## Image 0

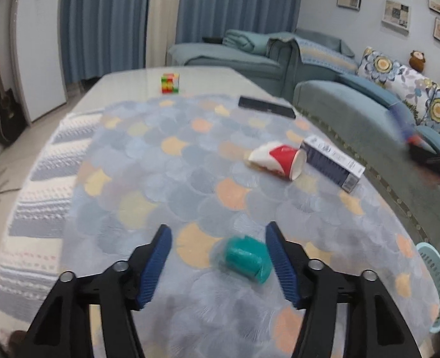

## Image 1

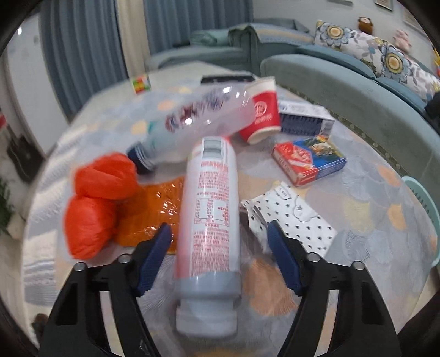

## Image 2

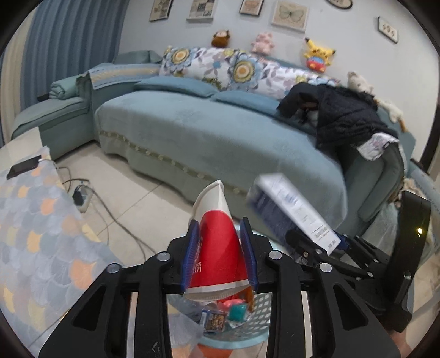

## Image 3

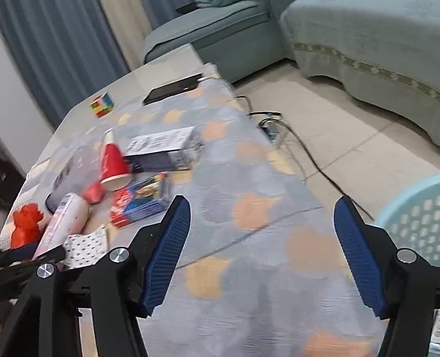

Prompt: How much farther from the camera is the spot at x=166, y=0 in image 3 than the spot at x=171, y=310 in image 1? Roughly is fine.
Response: 1844 millimetres

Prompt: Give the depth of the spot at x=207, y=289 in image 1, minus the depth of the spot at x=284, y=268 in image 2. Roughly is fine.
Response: 25 millimetres

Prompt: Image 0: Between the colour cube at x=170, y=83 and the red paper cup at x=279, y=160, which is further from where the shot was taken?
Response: the colour cube

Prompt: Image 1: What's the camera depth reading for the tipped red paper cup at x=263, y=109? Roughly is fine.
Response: 202 millimetres

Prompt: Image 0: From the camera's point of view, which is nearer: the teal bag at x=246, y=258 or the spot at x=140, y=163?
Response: the teal bag at x=246, y=258

